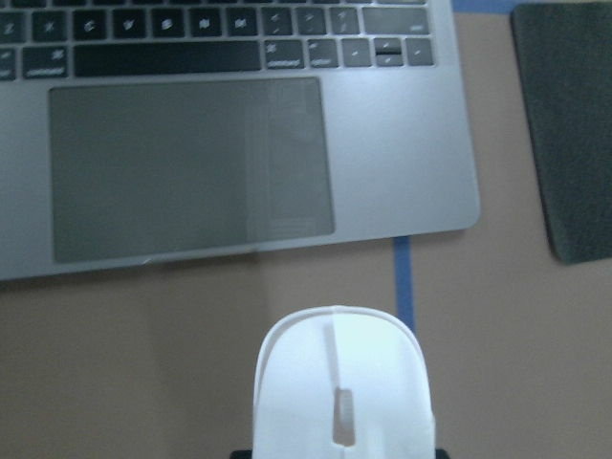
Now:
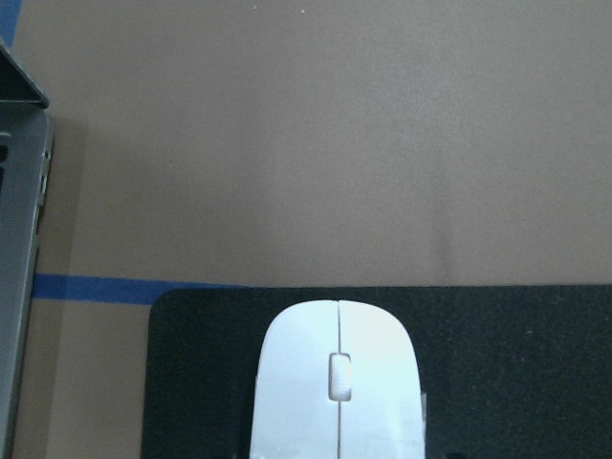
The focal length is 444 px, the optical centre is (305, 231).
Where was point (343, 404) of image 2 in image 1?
out of view
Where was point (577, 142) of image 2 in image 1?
out of view
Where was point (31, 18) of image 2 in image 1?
out of view
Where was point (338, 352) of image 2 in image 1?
out of view
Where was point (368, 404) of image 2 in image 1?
out of view
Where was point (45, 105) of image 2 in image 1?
out of view
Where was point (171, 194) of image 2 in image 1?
out of view
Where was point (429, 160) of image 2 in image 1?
out of view
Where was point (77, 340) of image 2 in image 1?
[471, 30]
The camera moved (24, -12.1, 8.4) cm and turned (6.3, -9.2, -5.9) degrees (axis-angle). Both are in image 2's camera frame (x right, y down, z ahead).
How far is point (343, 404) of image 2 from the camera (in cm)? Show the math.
Match in image 1: out of view, so can't triangulate
Estimated depth ≈ 14.5 cm
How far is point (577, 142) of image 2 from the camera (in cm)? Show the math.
Match in image 1: out of view, so can't triangulate
Estimated depth ≈ 19.4 cm
